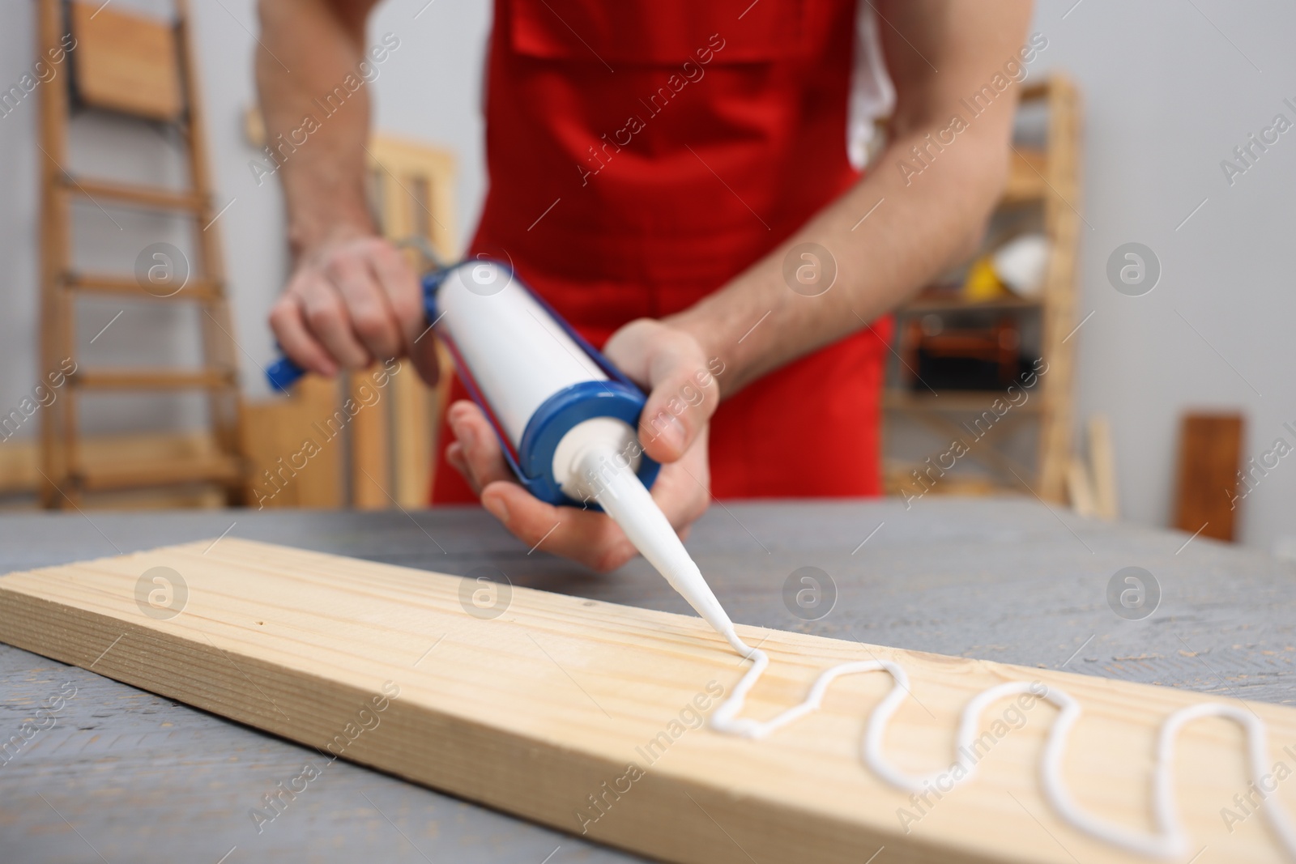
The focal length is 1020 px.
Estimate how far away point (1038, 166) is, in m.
2.275
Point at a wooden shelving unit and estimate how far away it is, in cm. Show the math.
Location: (1050, 319)
Edge pixels: (972, 490), (1073, 86)
Size in pixels = sqrt((1073 - 972)^2 + (490 - 86)^2) = 416 px
Physical size ≈ 94.0 cm
Distance = focal length * physical size / size in pixels = 1020 * 94.0 / 416 = 230.5 cm
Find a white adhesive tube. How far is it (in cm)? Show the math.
Location: (509, 342)
Edge pixels: (453, 270), (551, 395)
Size in pixels = sqrt((551 - 453)^2 + (395 - 270)^2) = 159 px
Physical size ≈ 10.4 cm
Distance = focal length * physical size / size in pixels = 1020 * 10.4 / 159 = 66.7 cm
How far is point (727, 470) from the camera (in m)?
0.989
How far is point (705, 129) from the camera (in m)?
0.894
